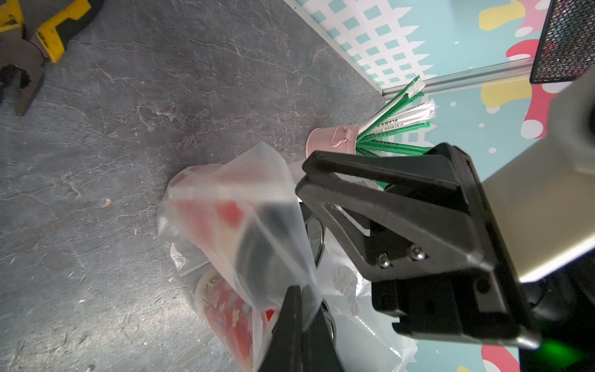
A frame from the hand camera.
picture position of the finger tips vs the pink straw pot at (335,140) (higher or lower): lower
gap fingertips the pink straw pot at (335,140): 32.2 centimeters
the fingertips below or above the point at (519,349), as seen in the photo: above
